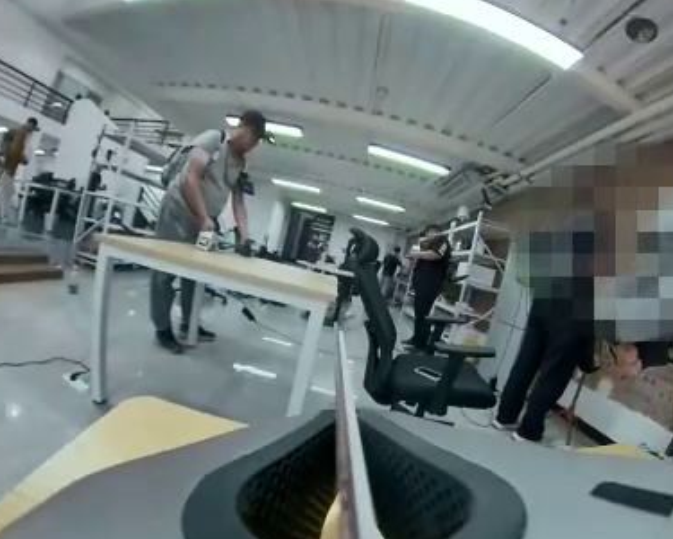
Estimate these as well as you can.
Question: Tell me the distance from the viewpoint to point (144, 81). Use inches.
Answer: 121.6

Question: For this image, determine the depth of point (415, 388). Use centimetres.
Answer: 105.8

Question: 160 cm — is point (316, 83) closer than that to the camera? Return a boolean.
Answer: false

